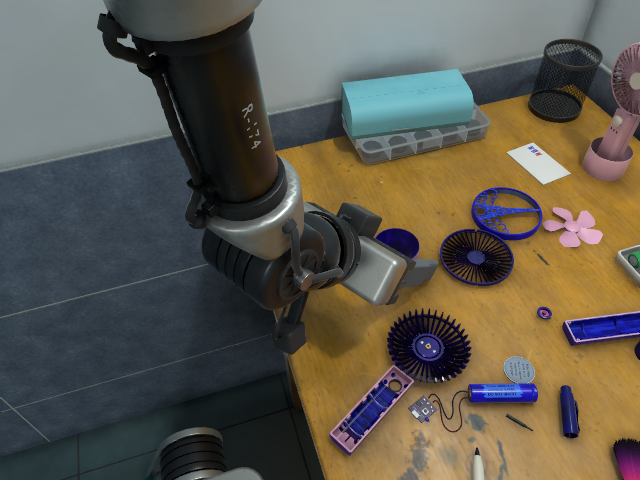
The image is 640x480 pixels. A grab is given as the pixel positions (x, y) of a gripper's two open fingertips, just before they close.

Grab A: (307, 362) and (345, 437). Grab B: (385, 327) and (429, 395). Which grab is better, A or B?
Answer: B

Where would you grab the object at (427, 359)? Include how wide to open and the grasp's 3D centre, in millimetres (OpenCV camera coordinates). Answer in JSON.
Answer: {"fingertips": [[374, 339], [433, 399]], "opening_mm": 89, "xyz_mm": [88, 135, 556]}

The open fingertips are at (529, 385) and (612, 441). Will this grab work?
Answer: No

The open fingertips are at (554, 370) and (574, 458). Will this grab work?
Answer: Yes

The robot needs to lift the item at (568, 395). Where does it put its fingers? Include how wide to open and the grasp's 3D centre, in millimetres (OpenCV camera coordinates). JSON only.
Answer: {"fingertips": [[547, 409], [589, 416]], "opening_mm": 39, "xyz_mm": [245, 170, 520]}

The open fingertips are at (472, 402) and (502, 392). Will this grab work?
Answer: No

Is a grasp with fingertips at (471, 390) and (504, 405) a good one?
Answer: No

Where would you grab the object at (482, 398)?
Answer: [[489, 379], [497, 414]]

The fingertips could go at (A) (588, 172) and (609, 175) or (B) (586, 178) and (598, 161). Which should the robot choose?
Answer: B

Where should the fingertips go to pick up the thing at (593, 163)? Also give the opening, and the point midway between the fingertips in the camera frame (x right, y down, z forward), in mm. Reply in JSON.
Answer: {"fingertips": [[577, 155], [611, 185]], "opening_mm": 70, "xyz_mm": [386, -99, 743]}

